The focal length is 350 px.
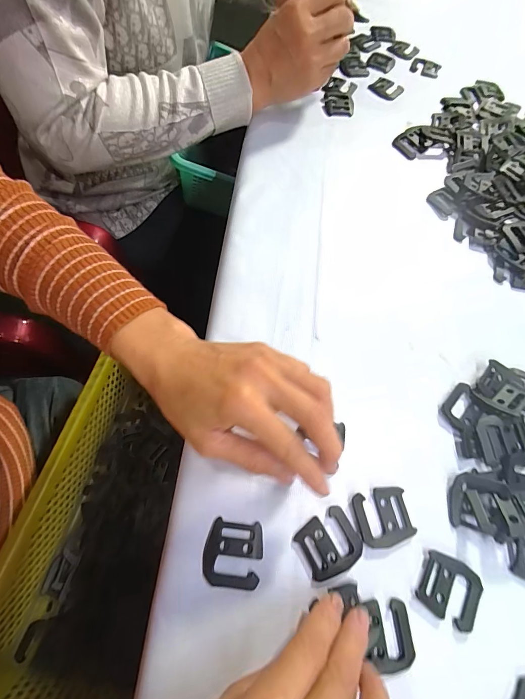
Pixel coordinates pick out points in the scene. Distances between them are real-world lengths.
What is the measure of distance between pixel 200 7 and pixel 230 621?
0.663 m

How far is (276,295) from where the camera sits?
325 mm

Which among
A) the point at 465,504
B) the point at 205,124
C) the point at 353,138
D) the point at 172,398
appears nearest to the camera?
the point at 172,398

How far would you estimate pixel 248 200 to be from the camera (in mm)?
363

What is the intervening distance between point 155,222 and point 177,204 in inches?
1.90

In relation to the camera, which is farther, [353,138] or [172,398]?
[353,138]

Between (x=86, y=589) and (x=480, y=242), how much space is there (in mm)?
541

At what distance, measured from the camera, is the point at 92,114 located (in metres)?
0.337

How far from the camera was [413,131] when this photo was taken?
425 mm

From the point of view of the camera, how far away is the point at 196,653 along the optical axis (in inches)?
8.16

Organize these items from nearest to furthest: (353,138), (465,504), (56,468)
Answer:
1. (465,504)
2. (56,468)
3. (353,138)

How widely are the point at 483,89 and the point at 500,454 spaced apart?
0.508 m

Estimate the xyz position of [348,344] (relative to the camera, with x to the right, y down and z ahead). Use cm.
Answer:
(7.5, -0.4, 30.4)

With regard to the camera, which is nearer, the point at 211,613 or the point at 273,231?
the point at 211,613

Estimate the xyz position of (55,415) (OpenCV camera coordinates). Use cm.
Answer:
(-24.8, 7.9, 41.3)

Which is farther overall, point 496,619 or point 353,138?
point 353,138

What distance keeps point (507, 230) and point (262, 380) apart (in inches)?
12.99

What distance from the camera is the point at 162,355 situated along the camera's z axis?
8.78 inches

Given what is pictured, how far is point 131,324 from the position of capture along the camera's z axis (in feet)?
0.760

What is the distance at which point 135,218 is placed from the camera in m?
0.558

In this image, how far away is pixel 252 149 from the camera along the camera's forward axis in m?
0.411

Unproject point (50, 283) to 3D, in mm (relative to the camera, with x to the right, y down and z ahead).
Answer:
(-147, -46, 240)

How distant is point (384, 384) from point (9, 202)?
0.314 metres
